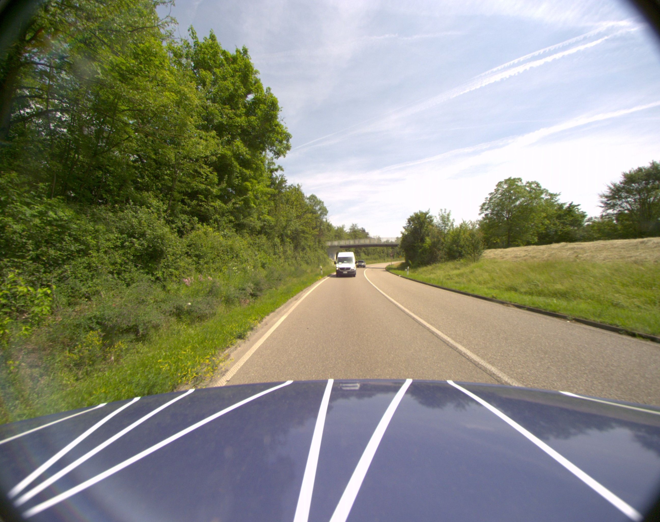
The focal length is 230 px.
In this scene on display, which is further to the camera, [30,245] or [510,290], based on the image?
[510,290]

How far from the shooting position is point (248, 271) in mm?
11727

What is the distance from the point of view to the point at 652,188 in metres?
27.6

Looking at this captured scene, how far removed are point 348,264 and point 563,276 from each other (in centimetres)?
1648

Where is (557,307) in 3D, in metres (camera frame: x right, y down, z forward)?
(6.92, 1.32, 7.09)

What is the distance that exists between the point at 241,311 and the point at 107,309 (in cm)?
412

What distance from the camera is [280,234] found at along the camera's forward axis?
85.3 feet

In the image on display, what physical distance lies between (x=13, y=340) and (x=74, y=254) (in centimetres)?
200

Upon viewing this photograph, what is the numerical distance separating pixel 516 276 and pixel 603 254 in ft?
15.5

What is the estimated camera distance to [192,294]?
749cm

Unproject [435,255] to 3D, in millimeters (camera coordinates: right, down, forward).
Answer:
(13070, -1033, 29145)

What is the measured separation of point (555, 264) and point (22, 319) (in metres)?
18.4

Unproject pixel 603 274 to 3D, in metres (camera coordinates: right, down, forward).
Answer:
(10.74, 0.43, 9.14)

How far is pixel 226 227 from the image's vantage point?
43.7ft

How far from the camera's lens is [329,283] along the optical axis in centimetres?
1741

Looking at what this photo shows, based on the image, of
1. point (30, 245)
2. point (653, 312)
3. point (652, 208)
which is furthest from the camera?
point (652, 208)

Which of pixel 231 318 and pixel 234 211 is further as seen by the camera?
pixel 234 211

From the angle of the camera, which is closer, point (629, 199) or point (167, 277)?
point (167, 277)

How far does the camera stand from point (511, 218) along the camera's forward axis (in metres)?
33.3

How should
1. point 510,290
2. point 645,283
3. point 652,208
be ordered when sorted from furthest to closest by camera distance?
1. point 652,208
2. point 510,290
3. point 645,283

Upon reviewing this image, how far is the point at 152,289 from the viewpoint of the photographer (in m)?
6.80

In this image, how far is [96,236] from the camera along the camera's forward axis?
5.55 meters

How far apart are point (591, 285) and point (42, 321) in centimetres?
1541
